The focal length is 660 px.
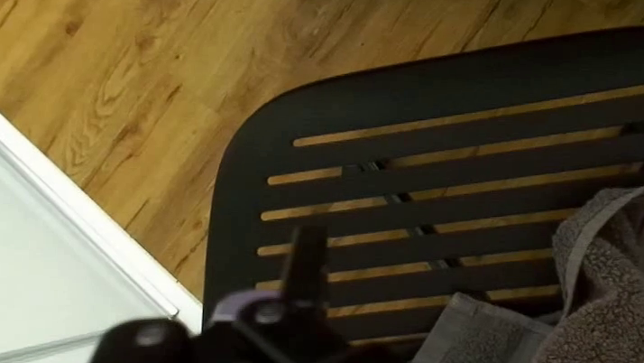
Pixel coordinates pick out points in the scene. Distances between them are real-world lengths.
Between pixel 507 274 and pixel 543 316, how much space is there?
0.037 meters

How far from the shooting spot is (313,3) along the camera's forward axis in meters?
1.069

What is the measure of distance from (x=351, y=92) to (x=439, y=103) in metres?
0.067

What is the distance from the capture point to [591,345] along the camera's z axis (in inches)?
15.00

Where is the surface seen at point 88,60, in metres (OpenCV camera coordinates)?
(-0.402, -0.212, 1.198)

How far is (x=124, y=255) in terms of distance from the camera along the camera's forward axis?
1.145 metres

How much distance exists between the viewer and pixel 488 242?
465 mm

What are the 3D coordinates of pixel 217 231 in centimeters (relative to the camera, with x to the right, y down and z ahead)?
(-8.3, 4.0, 54.7)

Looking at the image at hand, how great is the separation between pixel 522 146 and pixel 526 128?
0.014m

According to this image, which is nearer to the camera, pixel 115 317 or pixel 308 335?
pixel 308 335

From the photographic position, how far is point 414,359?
0.475m

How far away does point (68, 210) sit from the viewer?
1.181 metres

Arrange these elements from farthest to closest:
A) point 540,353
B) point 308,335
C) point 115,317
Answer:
point 115,317
point 540,353
point 308,335

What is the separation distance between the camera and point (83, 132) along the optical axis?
3.924 feet

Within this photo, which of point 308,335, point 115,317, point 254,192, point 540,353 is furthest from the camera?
point 115,317

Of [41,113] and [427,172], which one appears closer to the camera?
[427,172]

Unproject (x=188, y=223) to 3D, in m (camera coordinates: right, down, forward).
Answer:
(-0.217, 0.069, 1.125)

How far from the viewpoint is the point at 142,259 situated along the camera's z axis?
1137mm

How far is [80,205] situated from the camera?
117.9cm

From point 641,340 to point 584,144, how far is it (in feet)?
0.443

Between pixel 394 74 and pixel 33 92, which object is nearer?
pixel 394 74

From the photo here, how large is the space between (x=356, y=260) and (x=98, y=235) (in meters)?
0.770

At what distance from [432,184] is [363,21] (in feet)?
2.041
